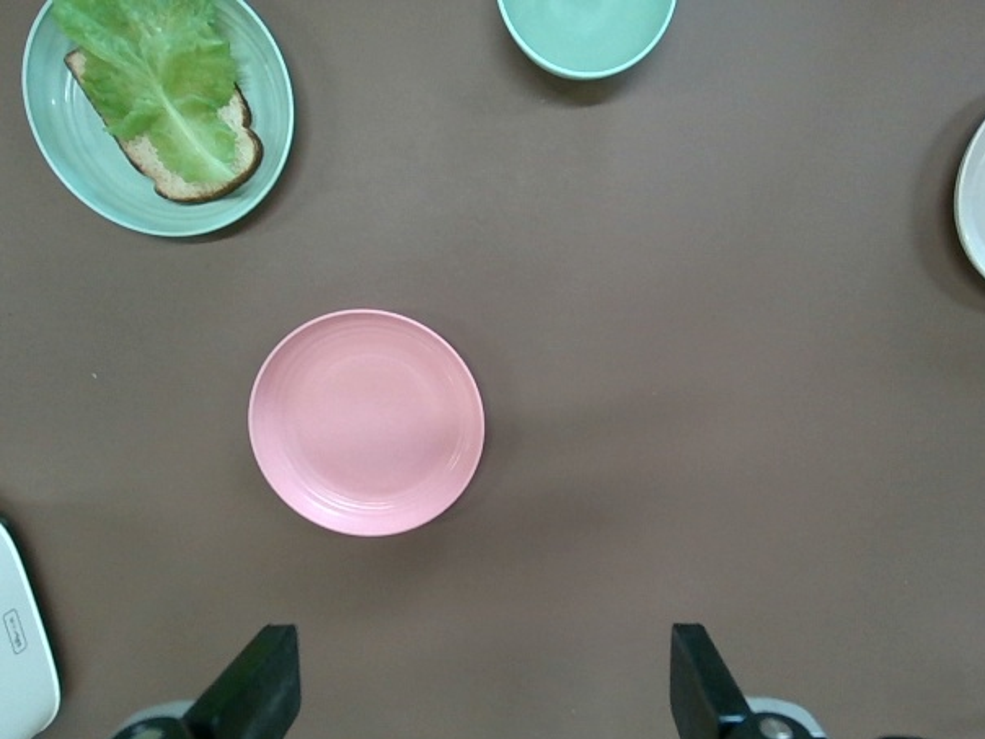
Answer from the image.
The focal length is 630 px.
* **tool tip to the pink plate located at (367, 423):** 42 cm.
